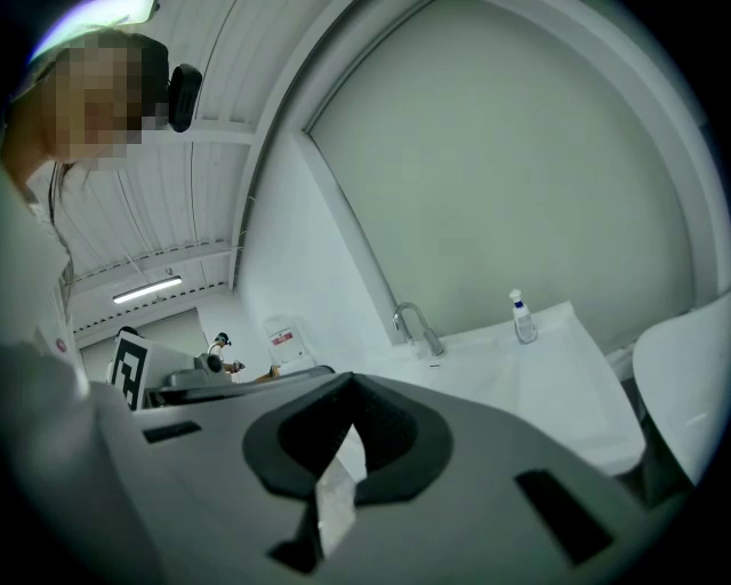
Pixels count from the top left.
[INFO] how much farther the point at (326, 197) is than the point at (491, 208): 40.9 cm
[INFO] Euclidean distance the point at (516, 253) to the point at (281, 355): 180.5 cm
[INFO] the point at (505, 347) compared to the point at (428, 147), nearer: the point at (505, 347)
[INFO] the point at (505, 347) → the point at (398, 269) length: 61.2 cm
